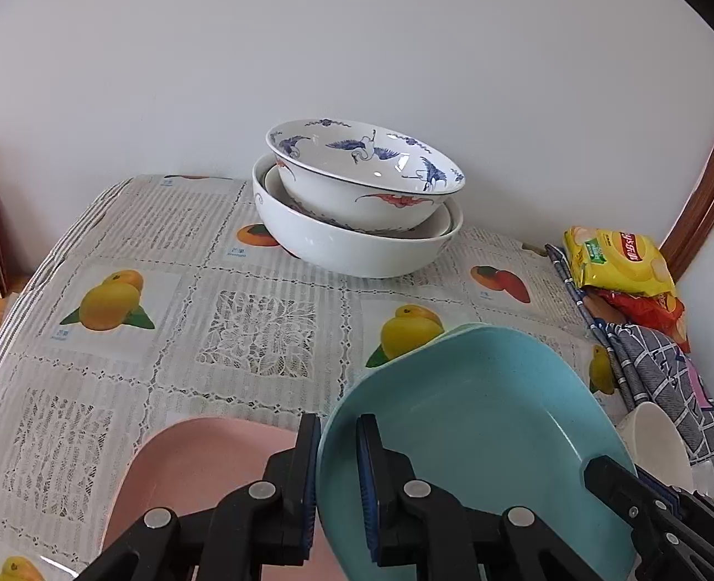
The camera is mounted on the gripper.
Along the viewing direction, how far away is point column 396, row 375?
A. 130 millimetres
B. 91 millimetres
A
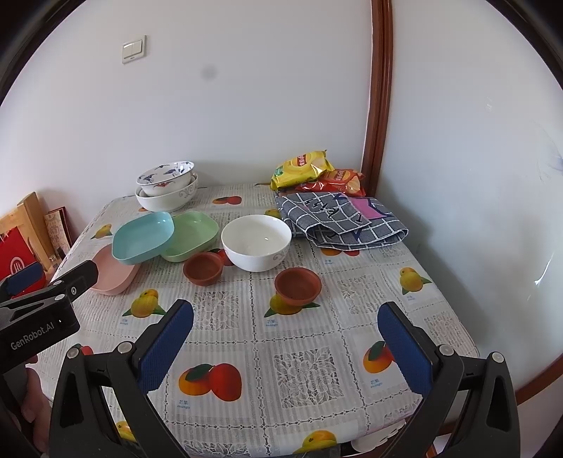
Along the viewing direction, how far away is point column 226, row 381?
A. 350 millimetres
B. 143 millimetres
C. 92 millimetres
D. 224 millimetres
D
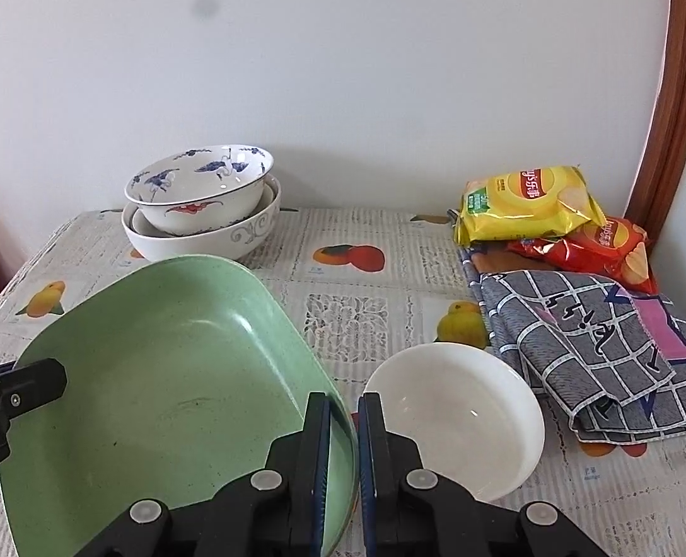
Along the viewing direction, how far away is point column 545, row 318?
A. 85 millimetres
B. 44 millimetres
C. 314 millimetres
D. 163 millimetres
C
